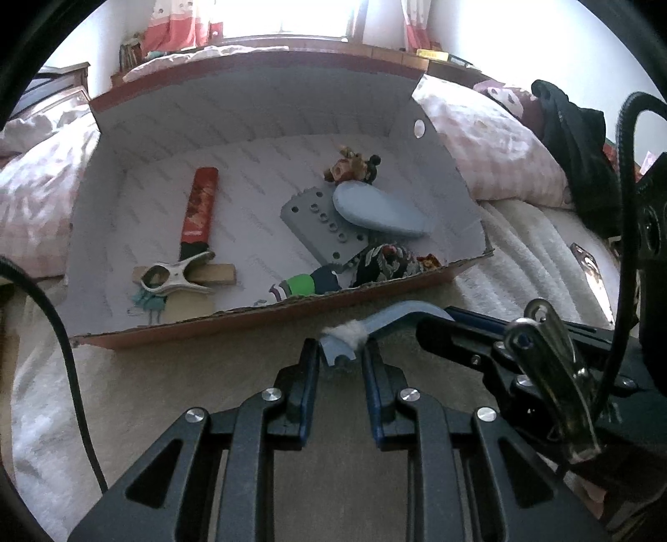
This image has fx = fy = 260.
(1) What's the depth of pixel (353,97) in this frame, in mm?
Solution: 179
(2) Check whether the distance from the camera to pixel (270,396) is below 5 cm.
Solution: no
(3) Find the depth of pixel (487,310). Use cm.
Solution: 17.8
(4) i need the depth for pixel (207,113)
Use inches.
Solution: 6.0
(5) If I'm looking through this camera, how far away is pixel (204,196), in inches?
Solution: 6.2
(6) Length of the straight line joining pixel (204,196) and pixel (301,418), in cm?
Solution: 15.9
